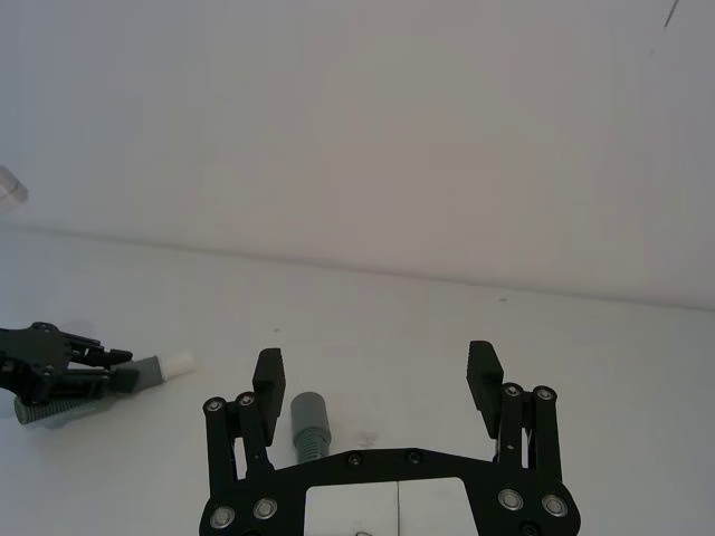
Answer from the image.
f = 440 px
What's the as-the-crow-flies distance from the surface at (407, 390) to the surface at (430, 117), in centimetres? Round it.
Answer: Approx. 30 cm
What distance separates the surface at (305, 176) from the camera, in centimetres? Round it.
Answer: Approx. 57 cm
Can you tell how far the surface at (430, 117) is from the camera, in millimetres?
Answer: Approx. 499 mm
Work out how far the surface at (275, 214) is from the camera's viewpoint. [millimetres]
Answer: Approx. 611 mm
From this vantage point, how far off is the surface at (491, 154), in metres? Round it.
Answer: Approx. 0.51 m
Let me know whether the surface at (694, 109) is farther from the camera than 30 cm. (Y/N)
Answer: Y
